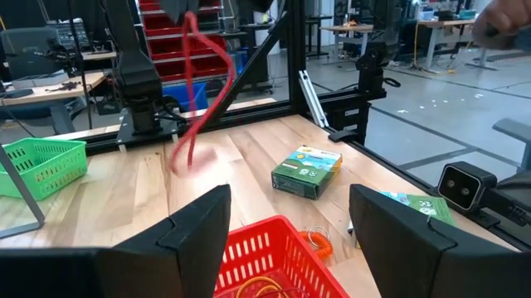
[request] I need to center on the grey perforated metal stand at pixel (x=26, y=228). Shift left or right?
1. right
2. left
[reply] 2.
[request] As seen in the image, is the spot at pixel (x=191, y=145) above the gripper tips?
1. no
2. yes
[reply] 2.
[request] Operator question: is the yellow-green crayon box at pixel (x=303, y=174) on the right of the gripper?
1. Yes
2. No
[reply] 1.
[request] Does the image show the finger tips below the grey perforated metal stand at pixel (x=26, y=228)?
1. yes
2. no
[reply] 2.
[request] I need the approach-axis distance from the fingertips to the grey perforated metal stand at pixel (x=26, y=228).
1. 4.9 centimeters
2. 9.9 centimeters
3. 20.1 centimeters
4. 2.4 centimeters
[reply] 3.
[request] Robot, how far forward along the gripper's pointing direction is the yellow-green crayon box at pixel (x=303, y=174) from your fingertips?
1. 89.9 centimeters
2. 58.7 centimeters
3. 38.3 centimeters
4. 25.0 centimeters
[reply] 4.
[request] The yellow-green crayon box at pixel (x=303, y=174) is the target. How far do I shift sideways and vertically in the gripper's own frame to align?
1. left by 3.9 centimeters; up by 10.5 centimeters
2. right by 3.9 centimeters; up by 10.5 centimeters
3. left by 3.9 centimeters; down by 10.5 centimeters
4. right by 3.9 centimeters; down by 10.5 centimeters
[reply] 4.
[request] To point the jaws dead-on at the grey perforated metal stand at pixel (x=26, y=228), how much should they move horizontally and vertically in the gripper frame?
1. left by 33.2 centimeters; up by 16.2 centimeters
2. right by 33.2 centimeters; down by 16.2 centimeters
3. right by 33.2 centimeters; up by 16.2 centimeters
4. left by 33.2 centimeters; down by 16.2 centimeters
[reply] 4.
